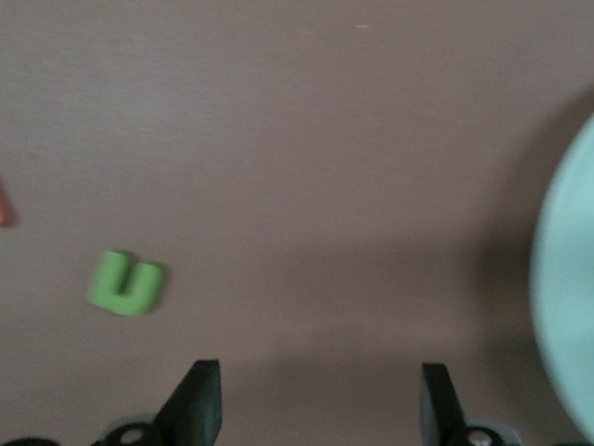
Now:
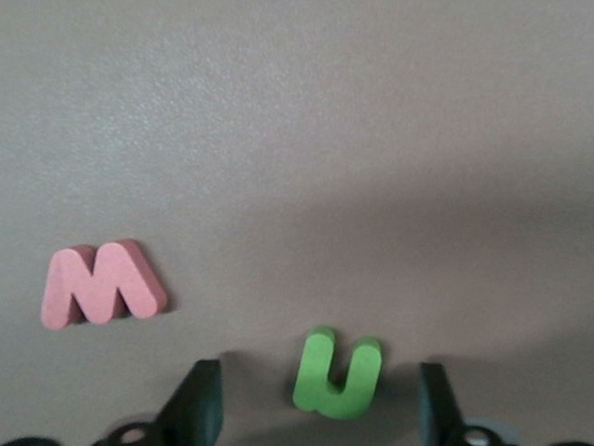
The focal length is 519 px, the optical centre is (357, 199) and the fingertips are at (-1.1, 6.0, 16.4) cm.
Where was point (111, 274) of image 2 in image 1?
out of view
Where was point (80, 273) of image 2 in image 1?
out of view
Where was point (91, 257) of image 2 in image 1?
out of view
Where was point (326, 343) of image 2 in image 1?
[120, 261]
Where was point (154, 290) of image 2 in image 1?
out of view
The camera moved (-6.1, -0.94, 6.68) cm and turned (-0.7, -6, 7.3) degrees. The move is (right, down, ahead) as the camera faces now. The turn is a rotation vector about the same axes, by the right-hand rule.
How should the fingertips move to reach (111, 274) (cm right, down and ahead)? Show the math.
In image 1: out of view, so can't triangulate
Depth by eye ≈ 15.2 cm
Right of the camera = (x - centre x) * depth / focal length = (111 - 357) * 15.2 / 519 = -7.2 cm
Down from the camera = (y - centre y) * depth / focal length = (274 - 199) * 15.2 / 519 = 2.2 cm
Offset = (right, down, depth) - fingertips = (-7.2, 2.2, 15.2) - (-1.1, 6.0, 16.4) = (-6.1, -3.8, -1.2) cm
Would the fingertips close on that exact spot? no
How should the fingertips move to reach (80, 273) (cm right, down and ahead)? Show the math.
In image 1: out of view, so can't triangulate
Depth by eye ≈ 15.3 cm
Right of the camera = (x - centre x) * depth / focal length = (80 - 357) * 15.3 / 519 = -8.2 cm
Down from the camera = (y - centre y) * depth / focal length = (273 - 199) * 15.3 / 519 = 2.2 cm
Offset = (right, down, depth) - fingertips = (-8.2, 2.2, 15.3) - (-1.1, 6.0, 16.4) = (-7.1, -3.8, -1.1) cm
Would the fingertips close on that exact spot? no
